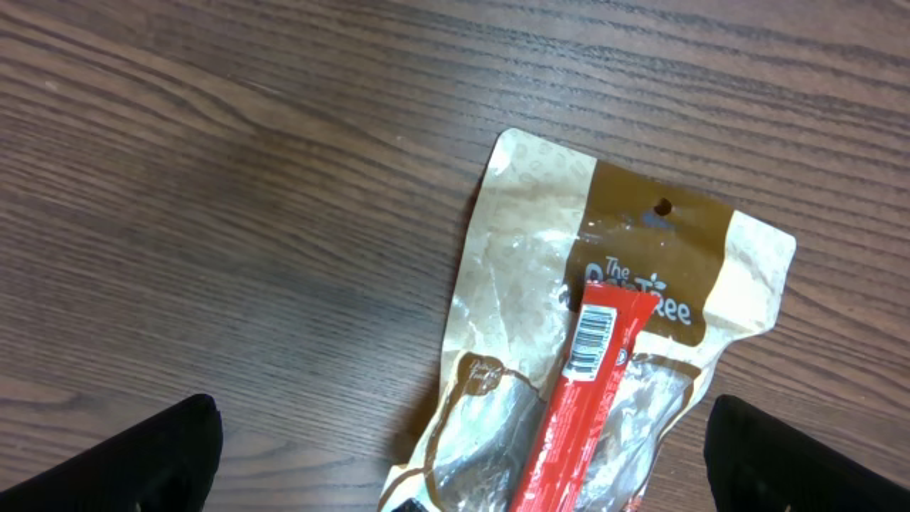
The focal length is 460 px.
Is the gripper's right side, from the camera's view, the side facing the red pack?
Yes
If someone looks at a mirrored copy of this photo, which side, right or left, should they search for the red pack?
Left
